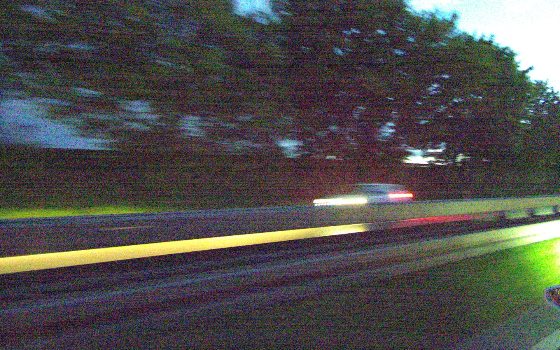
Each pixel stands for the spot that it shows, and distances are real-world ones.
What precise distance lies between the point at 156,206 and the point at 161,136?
11.6ft

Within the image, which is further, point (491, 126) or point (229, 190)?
point (491, 126)

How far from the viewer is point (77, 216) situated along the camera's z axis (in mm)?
12270

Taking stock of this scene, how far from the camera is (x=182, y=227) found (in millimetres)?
9844

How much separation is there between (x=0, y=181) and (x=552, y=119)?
53415mm

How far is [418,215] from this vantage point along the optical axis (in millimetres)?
3636

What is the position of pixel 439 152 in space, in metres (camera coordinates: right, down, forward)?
(15.44, -2.28, 28.08)

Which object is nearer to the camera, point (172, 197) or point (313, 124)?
point (172, 197)

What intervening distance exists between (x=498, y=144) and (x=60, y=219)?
3708 cm

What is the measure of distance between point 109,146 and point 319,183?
13478 millimetres

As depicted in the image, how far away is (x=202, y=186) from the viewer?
53.9ft

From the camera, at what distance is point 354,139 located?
22956 mm

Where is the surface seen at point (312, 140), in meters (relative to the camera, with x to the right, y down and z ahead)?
(2.36, -2.74, 22.47)

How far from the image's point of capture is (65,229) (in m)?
9.39

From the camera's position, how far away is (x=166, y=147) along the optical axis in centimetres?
1527

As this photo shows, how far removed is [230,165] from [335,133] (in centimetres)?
779

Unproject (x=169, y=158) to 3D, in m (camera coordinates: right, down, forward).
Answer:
(-6.00, -0.95, 15.34)

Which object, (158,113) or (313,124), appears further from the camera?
(313,124)

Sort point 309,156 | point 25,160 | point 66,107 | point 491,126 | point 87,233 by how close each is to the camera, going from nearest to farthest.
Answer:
point 87,233 < point 25,160 < point 66,107 < point 309,156 < point 491,126

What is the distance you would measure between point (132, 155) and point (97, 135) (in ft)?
6.40

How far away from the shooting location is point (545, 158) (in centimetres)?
3818

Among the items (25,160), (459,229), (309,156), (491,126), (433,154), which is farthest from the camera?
(433,154)

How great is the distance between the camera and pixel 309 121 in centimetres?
1893
